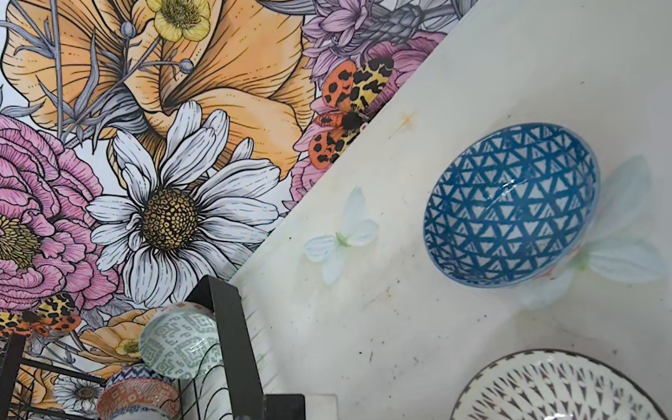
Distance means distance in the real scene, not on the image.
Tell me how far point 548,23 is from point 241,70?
30.9cm

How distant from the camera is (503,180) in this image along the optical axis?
0.37 metres

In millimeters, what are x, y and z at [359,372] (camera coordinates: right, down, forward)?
(21, 152, 405)

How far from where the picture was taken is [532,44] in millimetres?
440

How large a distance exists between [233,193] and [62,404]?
0.58 meters

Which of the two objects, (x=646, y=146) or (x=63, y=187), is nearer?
(x=646, y=146)

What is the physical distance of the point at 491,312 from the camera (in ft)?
1.14

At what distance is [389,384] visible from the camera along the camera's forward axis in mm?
377

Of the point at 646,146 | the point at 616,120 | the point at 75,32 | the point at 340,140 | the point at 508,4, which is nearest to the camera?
the point at 646,146

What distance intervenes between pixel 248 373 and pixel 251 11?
36.7 cm

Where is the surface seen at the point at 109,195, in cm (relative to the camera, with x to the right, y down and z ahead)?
(-30.4, -1.7, 53.0)

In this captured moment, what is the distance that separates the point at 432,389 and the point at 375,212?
0.643 ft

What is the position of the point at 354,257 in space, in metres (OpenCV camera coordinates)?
(0.018, 0.053, 0.480)

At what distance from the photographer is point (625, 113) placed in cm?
35.2

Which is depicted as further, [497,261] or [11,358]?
[11,358]

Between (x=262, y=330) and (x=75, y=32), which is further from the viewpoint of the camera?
(x=262, y=330)

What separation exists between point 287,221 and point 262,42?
0.22 meters

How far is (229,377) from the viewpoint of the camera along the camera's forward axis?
1.390 feet

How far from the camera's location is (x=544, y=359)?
0.26 metres

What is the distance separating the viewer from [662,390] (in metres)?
0.26

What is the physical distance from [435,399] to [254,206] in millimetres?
368

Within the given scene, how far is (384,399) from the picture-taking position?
1.229 feet

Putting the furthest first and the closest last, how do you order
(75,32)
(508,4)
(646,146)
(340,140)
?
(340,140)
(508,4)
(75,32)
(646,146)
